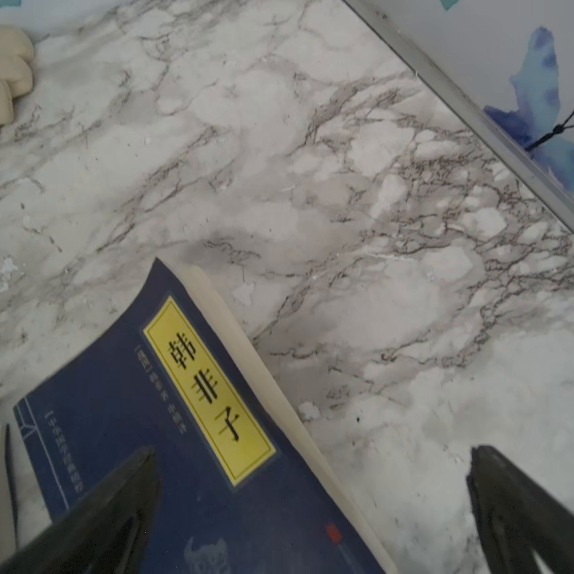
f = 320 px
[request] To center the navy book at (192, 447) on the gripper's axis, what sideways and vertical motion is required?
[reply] Left: 5.6 centimeters and down: 4.9 centimeters.
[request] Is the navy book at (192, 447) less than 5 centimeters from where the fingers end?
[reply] No.
